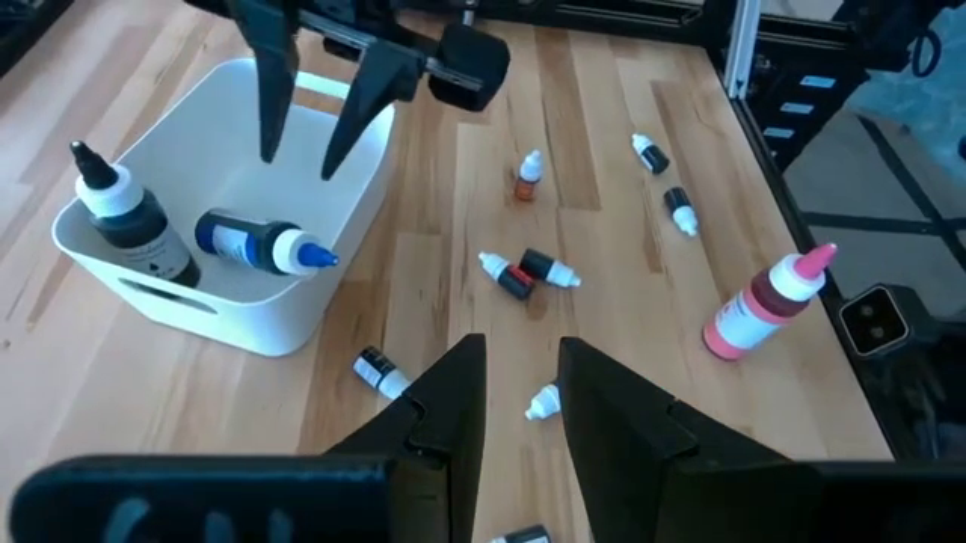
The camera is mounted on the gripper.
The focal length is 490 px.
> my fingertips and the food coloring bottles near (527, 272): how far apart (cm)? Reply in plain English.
Roughly 28.5 cm.
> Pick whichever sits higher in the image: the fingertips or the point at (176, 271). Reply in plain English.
The point at (176, 271) is higher in the image.
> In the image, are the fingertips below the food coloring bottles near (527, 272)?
Yes.
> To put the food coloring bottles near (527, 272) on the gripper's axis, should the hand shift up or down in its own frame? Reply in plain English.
It's down in the gripper's frame.
